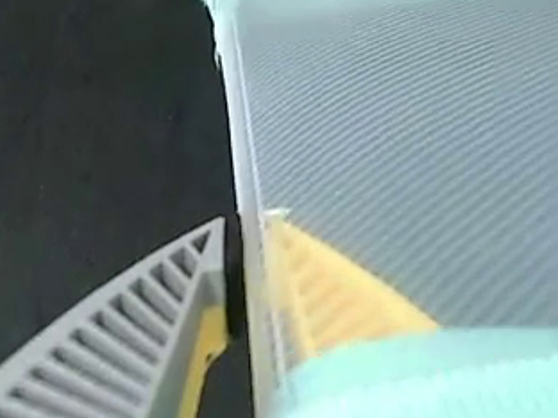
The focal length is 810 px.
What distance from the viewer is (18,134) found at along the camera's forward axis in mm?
270

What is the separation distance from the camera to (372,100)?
0.680ft

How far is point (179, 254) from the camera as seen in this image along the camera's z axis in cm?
12.3

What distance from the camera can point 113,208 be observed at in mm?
274

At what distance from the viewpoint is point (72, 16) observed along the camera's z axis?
26.5 cm

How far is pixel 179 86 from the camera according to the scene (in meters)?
0.269

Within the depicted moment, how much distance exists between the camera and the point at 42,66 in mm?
267

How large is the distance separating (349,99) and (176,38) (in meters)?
0.084

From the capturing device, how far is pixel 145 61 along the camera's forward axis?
26.7 centimetres

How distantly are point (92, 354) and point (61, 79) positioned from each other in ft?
0.608

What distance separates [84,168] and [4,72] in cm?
4.2

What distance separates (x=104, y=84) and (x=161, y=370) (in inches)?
7.30

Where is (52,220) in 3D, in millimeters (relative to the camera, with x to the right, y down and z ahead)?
(-76, 4, 274)

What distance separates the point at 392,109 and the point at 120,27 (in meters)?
0.107

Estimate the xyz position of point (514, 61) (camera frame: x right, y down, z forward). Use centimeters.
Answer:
(6.3, -3.9, 21.5)

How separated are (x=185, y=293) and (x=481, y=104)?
0.392ft

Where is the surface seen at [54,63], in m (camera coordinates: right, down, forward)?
(-0.075, -0.048, 0.267)

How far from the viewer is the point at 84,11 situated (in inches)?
10.41
